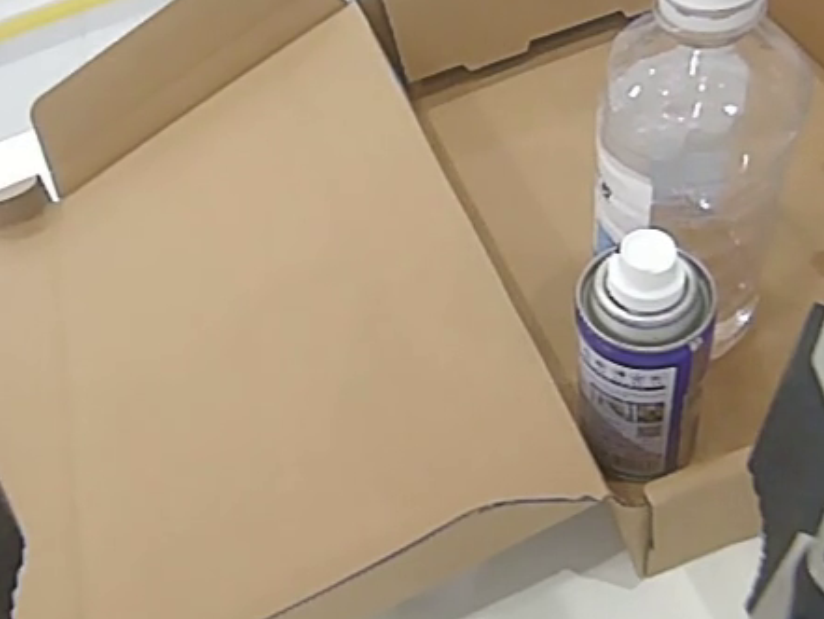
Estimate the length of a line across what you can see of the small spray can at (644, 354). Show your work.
Actual size ≈ 4.1 cm
Opposite edges: (578, 354), (709, 354)
Size in the image = 709 - 578 = 131 px
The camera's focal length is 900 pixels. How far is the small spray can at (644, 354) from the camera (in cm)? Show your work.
Distance = focal length × actual size / size in the image = 900 × 4.1 / 131 = 28.2 cm
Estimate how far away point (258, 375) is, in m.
0.373
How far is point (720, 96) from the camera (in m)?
0.273
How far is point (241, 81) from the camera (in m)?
0.485
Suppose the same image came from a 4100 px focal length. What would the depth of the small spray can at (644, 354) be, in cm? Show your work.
Distance = focal length × actual size / size in the image = 4100 × 4.1 / 131 = 128.3 cm
